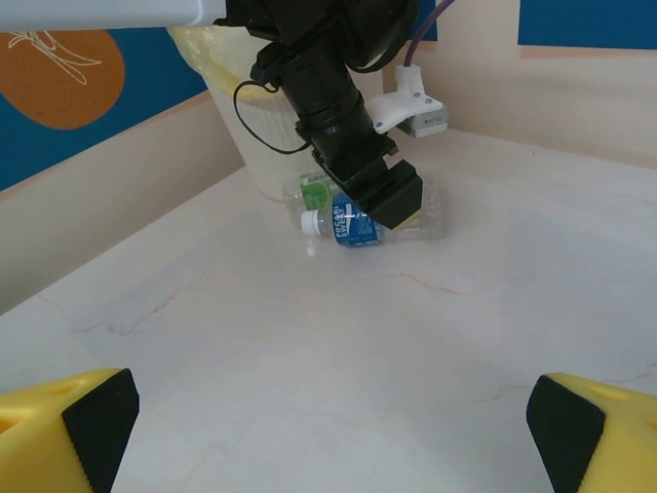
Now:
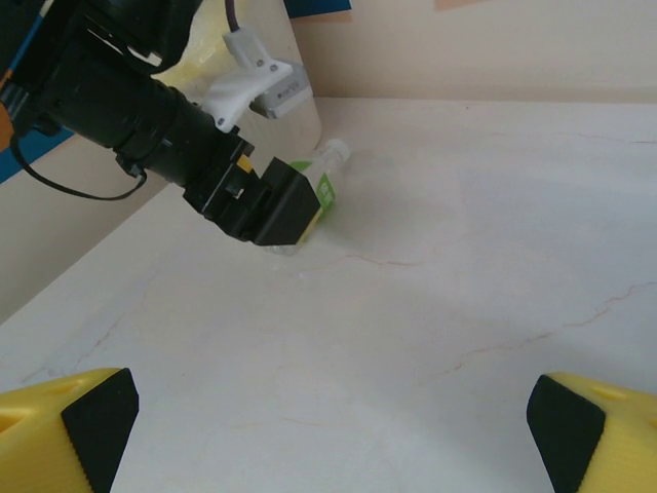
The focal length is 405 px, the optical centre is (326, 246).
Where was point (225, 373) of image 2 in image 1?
[273, 360]
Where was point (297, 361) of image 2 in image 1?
[343, 362]
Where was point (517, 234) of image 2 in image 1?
[568, 285]
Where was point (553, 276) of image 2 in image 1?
[598, 332]
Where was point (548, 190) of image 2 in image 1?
[604, 249]
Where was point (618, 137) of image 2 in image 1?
out of view
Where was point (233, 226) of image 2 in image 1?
moved
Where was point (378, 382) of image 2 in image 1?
[418, 397]
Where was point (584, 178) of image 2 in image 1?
[642, 243]
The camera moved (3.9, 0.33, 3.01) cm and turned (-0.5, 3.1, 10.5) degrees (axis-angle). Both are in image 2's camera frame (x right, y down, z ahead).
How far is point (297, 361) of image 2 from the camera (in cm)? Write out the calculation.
Match in image 1: (343, 362)
Lens distortion: small
Corrected for the turn = (343, 362) rotated by (0.5, -3.1, -10.5) degrees = (342, 355)
Parallax in x = 342 − 297 = 45 px
Pixels from centre = 342 − 326 = 16 px
Depth = (focal length × move right − pixels from centre × move ahead) ÷ parallax = (405 × 3.9 − 16 × 3.01) ÷ 45 = (1579.5 − 48.16) ÷ 45 = 1531.34 ÷ 45 = 34.0 cm
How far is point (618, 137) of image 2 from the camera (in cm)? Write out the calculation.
Match in image 1: out of view, so can't triangulate
Depth ≈ 39.3 cm
